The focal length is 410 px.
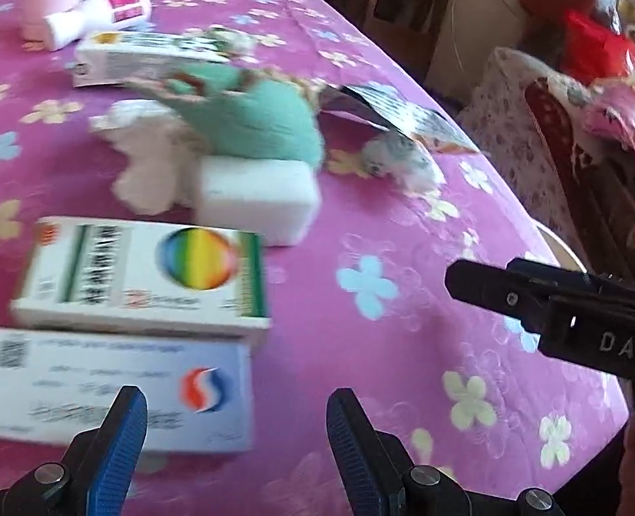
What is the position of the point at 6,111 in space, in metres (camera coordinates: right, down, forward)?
(-0.223, -0.120, 0.224)

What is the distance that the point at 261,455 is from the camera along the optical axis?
14.9 cm

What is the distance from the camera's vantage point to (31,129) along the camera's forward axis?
0.721ft

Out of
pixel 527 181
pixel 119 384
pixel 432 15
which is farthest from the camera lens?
pixel 432 15

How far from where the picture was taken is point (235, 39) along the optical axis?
0.32 metres

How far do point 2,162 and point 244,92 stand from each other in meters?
0.17

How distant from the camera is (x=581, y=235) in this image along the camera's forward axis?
2.346 feet

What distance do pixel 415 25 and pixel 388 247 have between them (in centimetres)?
161.1

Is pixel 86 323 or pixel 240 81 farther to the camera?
pixel 240 81

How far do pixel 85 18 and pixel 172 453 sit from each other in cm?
38.6

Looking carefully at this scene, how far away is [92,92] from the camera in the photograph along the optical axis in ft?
0.87

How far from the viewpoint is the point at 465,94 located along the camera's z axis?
5.382ft

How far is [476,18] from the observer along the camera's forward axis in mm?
1430

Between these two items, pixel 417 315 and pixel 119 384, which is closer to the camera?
pixel 119 384

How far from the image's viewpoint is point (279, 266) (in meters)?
0.21

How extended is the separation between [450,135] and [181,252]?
0.23 m

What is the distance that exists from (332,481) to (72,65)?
373mm

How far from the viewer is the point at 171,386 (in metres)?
0.14

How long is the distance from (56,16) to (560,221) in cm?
94.5

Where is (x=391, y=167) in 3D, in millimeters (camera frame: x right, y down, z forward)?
(54, -64, 283)

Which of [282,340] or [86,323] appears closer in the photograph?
[86,323]

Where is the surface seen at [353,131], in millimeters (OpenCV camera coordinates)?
(33, -107, 335)

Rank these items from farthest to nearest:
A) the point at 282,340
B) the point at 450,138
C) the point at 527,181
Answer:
the point at 527,181, the point at 450,138, the point at 282,340
